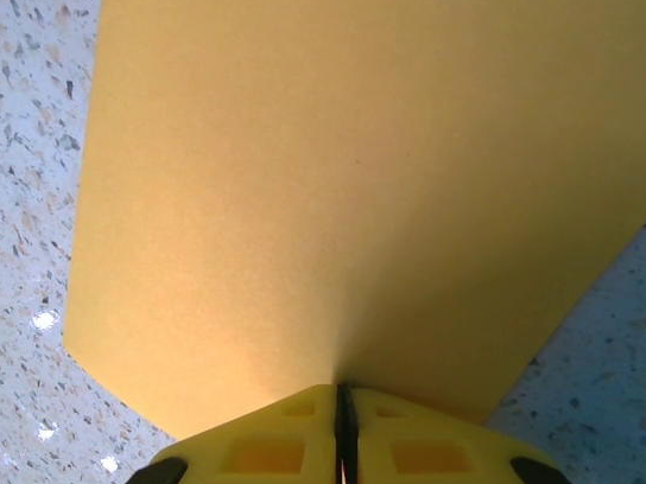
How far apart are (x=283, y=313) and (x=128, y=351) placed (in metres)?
0.050

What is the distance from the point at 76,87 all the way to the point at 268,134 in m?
0.048

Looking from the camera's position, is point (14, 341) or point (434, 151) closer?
point (434, 151)

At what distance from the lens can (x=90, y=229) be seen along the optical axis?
0.360 feet

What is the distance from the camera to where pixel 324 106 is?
2.93 inches

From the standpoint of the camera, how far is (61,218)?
0.114 m

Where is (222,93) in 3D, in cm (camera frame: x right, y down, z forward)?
(-1.8, -2.6, 8.2)

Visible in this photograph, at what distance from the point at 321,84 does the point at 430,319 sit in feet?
0.140

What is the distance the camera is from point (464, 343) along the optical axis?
77mm

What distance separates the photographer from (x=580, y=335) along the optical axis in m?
0.069

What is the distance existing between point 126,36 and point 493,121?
6.9 centimetres

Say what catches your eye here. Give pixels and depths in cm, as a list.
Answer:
- paper [362,161]: 7.5 cm

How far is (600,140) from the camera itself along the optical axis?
59mm

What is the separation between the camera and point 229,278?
0.095 m

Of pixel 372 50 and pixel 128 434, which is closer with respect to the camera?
pixel 372 50

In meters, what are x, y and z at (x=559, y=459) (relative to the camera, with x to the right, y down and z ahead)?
(0.040, 0.037, 0.076)

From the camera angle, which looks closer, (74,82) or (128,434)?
(74,82)

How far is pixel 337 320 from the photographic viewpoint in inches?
3.40
